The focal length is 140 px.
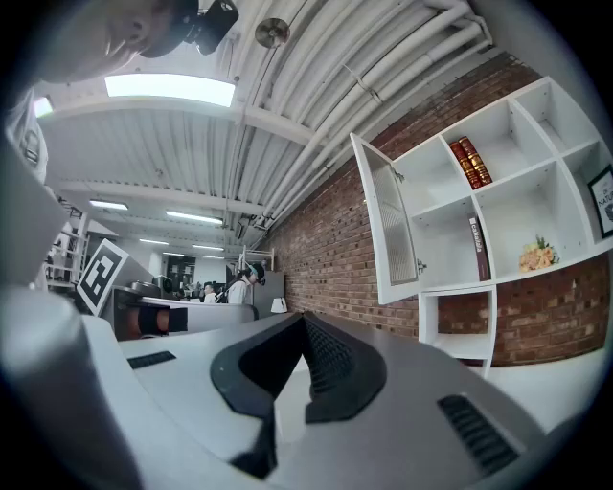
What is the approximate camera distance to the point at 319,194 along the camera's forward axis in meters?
1.83

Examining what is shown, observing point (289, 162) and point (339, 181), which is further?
point (289, 162)

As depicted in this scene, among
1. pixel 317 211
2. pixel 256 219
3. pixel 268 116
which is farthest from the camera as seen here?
pixel 256 219

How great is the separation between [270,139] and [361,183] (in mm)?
1214

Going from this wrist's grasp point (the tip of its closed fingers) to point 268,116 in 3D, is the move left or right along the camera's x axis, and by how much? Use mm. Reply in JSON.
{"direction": "left", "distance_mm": 363}

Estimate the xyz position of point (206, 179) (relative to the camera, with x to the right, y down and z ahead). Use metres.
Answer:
(-1.747, -1.114, 2.096)

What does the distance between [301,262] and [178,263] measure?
3773mm

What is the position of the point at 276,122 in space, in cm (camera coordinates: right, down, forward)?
(-29.4, -115.7, 113.5)

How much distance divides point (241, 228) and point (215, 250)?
125.5 centimetres

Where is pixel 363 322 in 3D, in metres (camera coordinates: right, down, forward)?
(0.450, 0.628, 1.027)

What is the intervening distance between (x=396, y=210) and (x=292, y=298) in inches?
78.98

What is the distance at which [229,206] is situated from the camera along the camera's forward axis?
8.916 ft

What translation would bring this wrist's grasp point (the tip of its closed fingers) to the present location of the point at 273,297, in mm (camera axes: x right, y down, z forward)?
(-534, 815, 2112)

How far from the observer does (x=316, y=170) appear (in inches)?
62.63

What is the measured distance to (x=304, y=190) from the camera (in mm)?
1863

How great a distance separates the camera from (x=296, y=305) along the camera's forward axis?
201.4 cm

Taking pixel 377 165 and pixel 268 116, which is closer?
pixel 377 165

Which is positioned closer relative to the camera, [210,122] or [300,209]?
[210,122]

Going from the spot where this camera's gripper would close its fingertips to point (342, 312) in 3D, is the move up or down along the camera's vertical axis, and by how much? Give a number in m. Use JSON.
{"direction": "down", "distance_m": 0.585}

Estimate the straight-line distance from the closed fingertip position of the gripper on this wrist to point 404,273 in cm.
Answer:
46.0

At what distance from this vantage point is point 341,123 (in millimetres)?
1151

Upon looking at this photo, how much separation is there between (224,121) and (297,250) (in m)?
1.92

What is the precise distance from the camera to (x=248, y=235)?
3.96 meters

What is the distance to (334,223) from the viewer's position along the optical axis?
58.86 inches

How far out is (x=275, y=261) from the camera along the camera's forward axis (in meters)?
3.05

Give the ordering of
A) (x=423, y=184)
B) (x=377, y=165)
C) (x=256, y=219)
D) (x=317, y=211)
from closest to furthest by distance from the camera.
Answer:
(x=377, y=165) → (x=423, y=184) → (x=317, y=211) → (x=256, y=219)

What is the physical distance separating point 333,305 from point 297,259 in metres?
0.97
